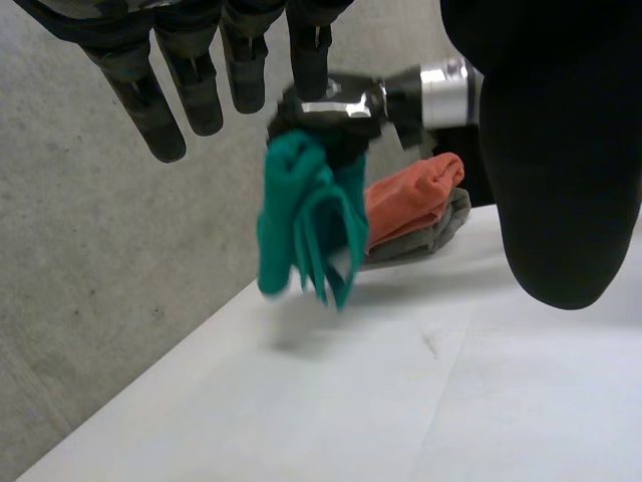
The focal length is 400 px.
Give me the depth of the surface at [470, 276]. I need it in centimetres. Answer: 55.1 cm.
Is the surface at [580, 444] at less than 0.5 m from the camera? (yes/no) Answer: Yes.
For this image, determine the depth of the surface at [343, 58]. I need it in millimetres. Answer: 1333 mm.
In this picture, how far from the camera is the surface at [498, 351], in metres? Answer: 0.400 m.
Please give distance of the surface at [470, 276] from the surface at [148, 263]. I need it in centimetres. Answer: 56.1 cm.
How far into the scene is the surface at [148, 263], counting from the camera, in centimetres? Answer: 73.2 cm.
